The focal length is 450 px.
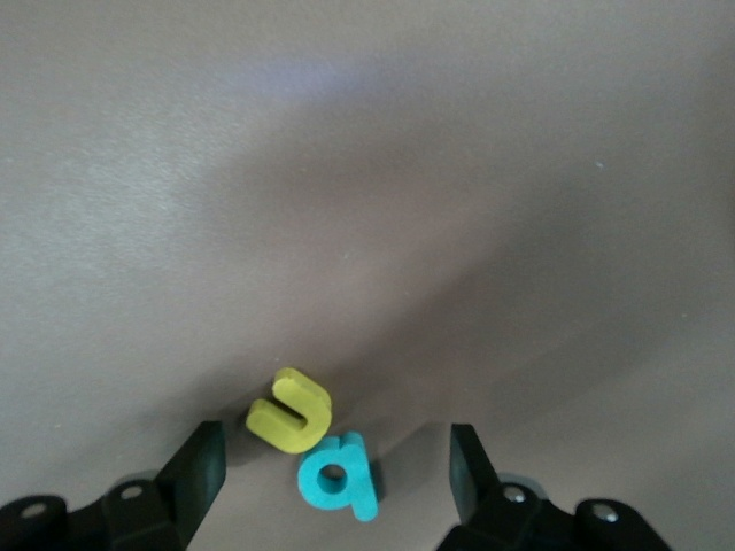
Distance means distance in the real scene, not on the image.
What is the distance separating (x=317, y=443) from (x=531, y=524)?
0.078m

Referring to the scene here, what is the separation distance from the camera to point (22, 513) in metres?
0.098

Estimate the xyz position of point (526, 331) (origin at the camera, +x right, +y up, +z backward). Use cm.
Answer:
(5.5, -1.9, -15.5)

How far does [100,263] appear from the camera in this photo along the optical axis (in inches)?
5.41

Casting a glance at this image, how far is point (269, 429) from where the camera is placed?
5.75 inches

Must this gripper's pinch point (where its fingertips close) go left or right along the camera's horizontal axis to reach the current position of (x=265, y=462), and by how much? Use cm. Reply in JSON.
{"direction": "left", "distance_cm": 2.6}

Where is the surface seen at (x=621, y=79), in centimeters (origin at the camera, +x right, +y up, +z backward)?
(8.1, 6.3, -14.1)

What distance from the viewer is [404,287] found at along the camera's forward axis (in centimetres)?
14.8

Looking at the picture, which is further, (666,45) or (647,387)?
(647,387)

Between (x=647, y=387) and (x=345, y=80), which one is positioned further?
(x=647, y=387)

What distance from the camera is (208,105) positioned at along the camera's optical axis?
131mm

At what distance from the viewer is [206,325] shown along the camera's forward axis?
14.5 centimetres

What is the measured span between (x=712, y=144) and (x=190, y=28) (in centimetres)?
17.0

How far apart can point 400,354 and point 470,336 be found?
2.5cm

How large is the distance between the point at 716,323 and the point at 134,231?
0.204 meters

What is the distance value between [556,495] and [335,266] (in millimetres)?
124

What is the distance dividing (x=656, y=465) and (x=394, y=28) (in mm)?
186

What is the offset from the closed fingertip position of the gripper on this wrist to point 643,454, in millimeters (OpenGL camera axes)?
(117, -9, -7)

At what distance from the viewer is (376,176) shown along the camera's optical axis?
0.459ft

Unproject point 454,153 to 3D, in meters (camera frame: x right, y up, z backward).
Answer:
(0.027, 0.039, -0.141)

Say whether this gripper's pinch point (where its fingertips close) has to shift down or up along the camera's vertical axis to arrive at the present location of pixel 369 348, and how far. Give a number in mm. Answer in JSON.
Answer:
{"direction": "up", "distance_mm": 36}

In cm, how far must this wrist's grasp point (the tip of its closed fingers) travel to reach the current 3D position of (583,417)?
9.1

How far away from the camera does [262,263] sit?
0.142 metres

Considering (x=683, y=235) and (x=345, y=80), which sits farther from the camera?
(x=683, y=235)

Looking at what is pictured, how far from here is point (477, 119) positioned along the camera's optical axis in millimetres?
139
